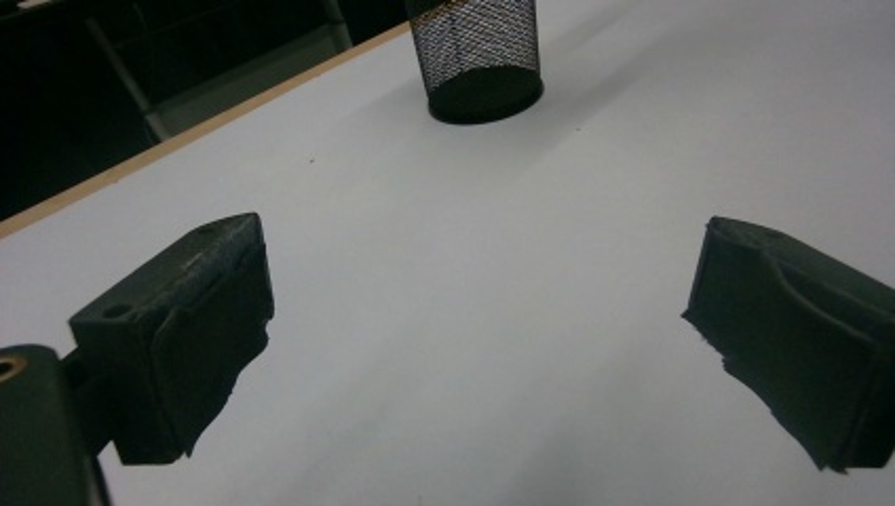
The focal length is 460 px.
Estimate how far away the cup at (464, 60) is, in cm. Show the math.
True size: about 7.7 cm
Edges: (421, 64), (537, 54)
Size in the image = sqrt((537 - 421)^2 + (64 - 54)^2) = 116 px
Depth = focal length * true size / size in the image = 460 * 7.7 / 116 = 30.5 cm
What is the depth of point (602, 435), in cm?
13.9
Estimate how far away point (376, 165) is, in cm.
29.3
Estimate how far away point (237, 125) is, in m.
0.402
